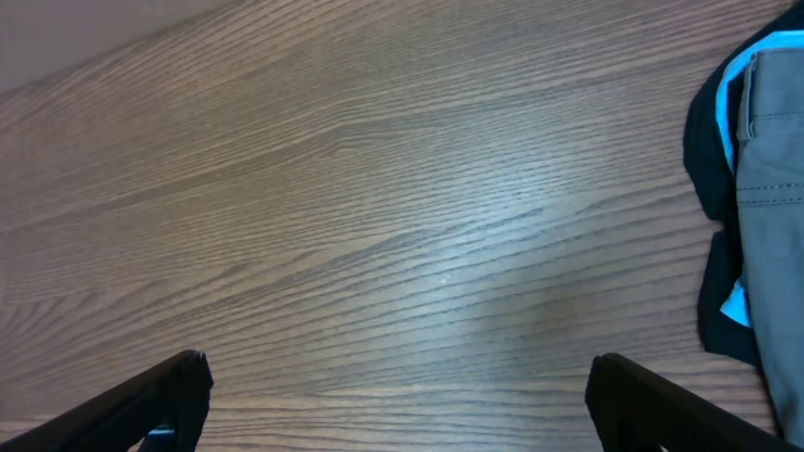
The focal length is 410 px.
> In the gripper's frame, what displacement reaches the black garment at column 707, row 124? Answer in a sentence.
Move the gripper 0.203 m right, 0.020 m up and 0.200 m forward.
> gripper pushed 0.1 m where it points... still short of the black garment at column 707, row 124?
yes
